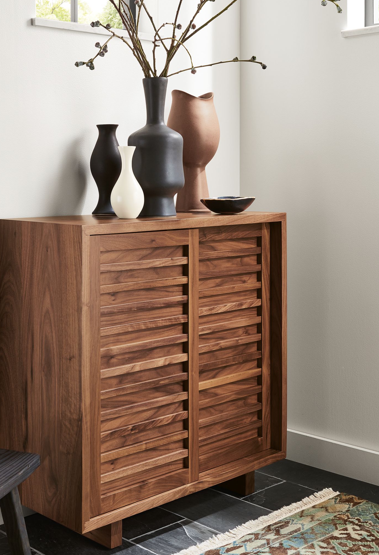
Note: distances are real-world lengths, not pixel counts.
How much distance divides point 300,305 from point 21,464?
141 cm

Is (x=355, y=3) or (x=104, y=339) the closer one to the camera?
(x=104, y=339)

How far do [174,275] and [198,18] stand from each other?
1213mm

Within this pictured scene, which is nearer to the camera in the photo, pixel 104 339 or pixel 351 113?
pixel 104 339

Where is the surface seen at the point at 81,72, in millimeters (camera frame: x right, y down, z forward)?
(-378, -720, 2468)

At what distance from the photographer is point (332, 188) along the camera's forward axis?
2.75 metres

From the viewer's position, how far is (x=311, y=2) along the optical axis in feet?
9.03

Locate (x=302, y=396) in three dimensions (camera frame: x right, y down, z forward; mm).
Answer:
(474, 498, 2948)

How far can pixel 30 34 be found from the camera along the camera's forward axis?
231cm

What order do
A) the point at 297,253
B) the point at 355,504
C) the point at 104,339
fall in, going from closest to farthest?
1. the point at 104,339
2. the point at 355,504
3. the point at 297,253

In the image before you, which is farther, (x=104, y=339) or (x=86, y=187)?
(x=86, y=187)

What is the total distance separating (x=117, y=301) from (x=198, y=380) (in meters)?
0.44

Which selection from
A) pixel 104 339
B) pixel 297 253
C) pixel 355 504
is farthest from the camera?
pixel 297 253

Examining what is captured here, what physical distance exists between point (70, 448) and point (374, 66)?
171cm

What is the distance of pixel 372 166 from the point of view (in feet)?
8.55

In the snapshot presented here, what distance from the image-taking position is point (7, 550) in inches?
86.2

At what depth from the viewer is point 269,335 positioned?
2.60 meters

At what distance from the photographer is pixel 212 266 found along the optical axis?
2340mm

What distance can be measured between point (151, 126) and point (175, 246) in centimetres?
41

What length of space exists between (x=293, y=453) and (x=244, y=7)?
6.31 ft

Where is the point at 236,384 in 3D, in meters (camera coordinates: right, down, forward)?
(0.16, 0.37, 2.46)

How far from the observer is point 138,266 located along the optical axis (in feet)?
6.87

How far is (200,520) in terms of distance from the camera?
2.38 metres
